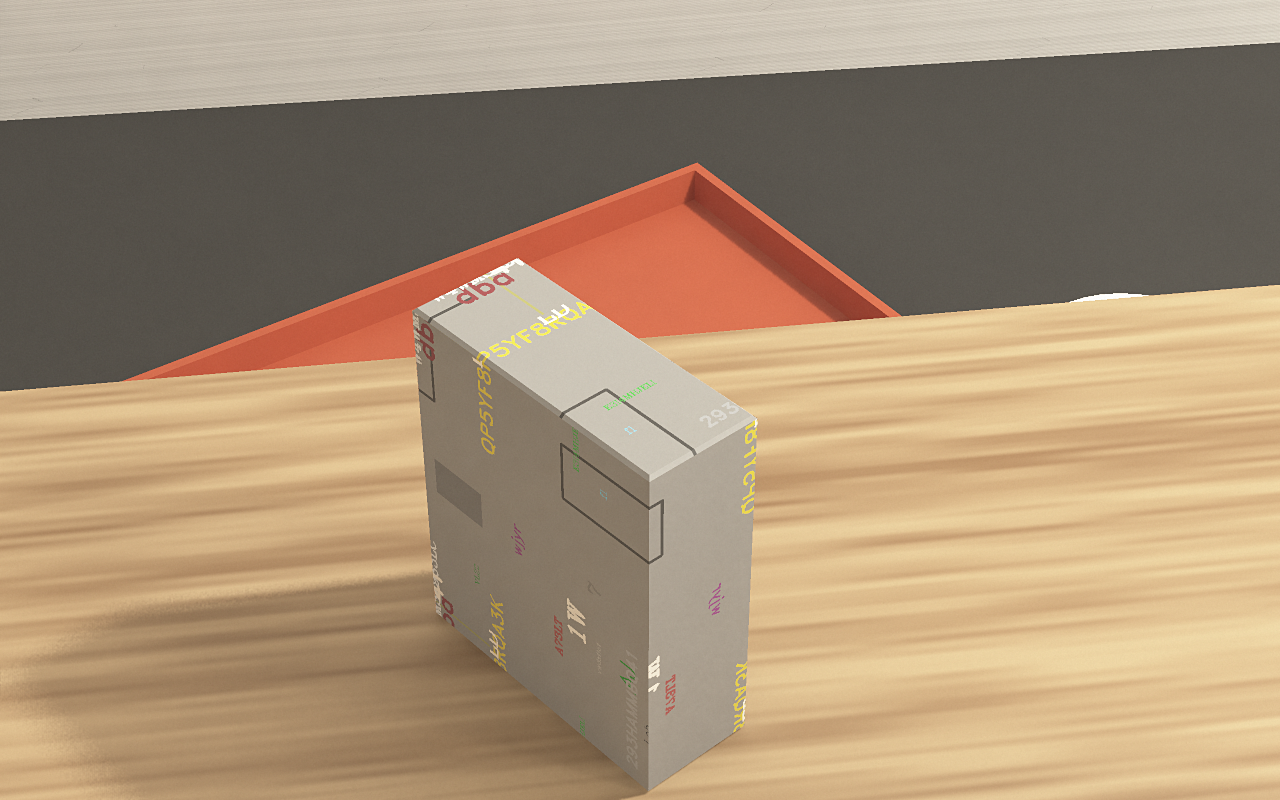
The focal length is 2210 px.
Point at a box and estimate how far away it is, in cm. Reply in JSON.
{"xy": [588, 516], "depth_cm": 43.8}
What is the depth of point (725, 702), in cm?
47.3
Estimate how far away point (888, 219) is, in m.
1.078
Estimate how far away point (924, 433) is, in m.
0.564
